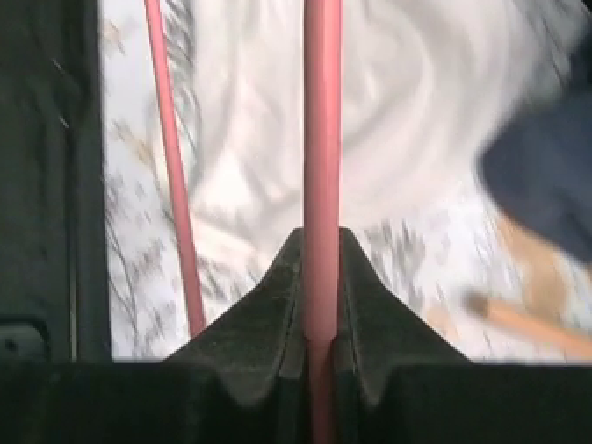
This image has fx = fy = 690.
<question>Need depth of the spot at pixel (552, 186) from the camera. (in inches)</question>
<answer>14.0 inches from the camera.</answer>
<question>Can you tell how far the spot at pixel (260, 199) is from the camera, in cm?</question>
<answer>The depth is 36.4 centimetres.</answer>
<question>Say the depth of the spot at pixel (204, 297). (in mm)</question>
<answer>Its depth is about 367 millimetres.</answer>
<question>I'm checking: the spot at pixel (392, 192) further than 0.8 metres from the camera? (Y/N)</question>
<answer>N.</answer>
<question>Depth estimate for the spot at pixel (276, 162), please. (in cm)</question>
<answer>About 35.9 centimetres.</answer>
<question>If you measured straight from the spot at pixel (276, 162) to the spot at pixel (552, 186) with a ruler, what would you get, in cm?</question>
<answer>They're about 14.5 centimetres apart.</answer>
